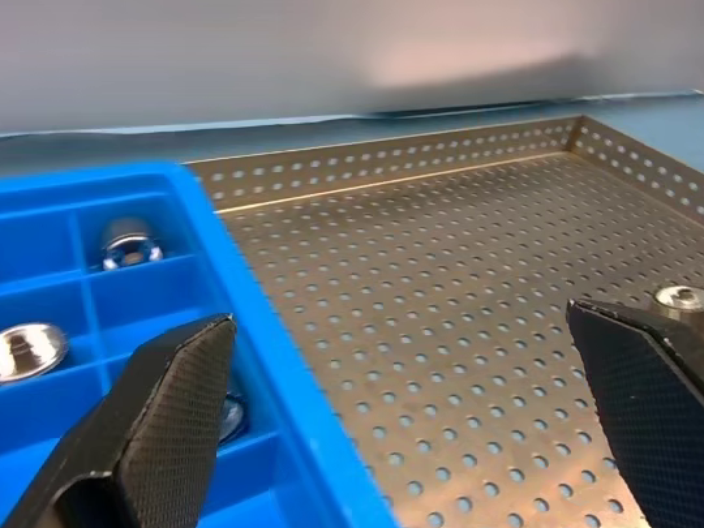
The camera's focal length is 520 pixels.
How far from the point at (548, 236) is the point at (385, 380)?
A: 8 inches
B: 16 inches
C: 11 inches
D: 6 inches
A
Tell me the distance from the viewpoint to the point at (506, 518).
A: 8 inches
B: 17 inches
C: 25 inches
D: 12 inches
A
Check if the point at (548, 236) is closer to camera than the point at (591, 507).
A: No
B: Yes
A
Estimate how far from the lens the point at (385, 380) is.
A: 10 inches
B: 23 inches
A
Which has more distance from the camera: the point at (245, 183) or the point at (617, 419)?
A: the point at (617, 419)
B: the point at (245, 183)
B
